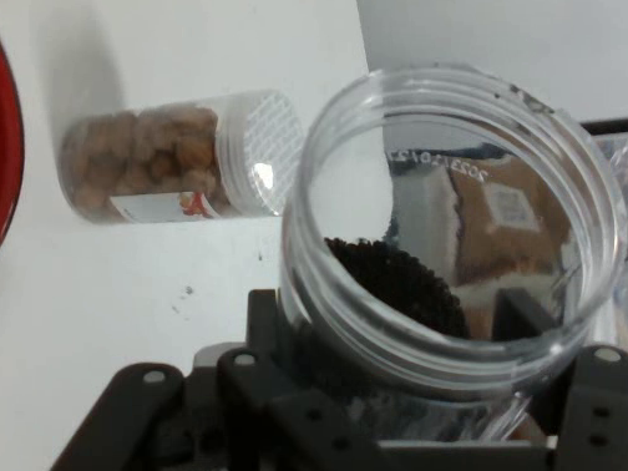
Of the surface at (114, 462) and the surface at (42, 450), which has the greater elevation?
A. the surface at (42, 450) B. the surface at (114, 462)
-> B.
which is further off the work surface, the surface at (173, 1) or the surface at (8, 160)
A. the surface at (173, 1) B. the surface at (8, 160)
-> B.
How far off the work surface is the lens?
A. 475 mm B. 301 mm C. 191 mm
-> B.
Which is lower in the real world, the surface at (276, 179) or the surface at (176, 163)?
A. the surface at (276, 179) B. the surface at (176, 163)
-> B.
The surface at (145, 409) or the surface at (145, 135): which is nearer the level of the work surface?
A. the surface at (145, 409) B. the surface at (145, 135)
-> B.
